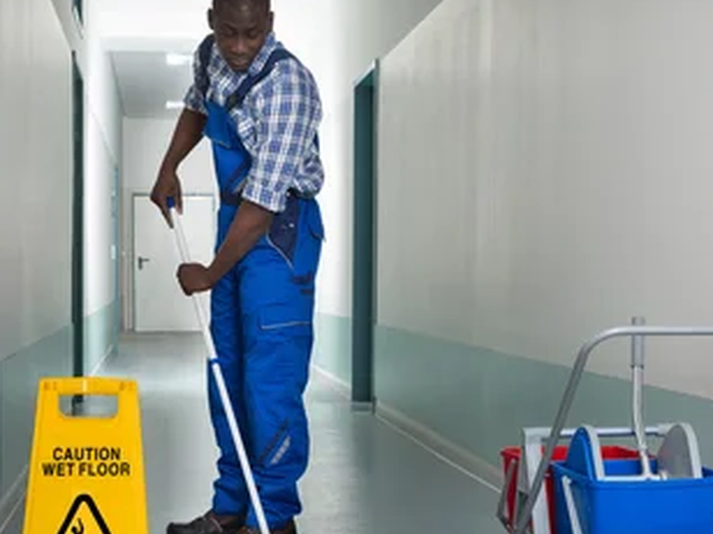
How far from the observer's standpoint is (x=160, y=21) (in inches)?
477

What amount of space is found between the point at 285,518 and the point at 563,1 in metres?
2.03

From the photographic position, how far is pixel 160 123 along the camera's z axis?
61.1 feet

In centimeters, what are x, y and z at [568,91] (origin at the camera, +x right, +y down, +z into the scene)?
(71, -59, 438)

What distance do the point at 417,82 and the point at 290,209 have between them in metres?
3.58

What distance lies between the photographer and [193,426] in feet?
22.8

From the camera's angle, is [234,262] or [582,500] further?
[234,262]

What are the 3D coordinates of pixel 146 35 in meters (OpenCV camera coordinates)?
(-1.96, -2.16, 12.12)

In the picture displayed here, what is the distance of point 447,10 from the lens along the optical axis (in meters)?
6.24

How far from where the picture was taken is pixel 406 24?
7399mm

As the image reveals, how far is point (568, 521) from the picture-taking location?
9.03ft

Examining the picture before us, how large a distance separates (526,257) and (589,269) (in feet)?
2.29

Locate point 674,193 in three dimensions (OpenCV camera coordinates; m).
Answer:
(0.85, -0.20, 3.48)

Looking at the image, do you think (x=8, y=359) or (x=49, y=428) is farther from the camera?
(x=8, y=359)

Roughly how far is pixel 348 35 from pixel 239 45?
629cm

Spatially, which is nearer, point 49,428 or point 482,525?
point 49,428

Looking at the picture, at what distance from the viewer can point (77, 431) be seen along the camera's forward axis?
2.65 meters

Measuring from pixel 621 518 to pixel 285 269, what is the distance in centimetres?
128

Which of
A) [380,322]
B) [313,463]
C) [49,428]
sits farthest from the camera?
[380,322]

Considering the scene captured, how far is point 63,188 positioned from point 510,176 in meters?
2.82

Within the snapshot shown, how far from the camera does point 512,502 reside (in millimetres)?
3111

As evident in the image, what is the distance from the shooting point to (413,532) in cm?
417

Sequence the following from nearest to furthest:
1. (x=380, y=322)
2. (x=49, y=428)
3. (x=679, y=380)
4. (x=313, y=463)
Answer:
(x=49, y=428)
(x=679, y=380)
(x=313, y=463)
(x=380, y=322)
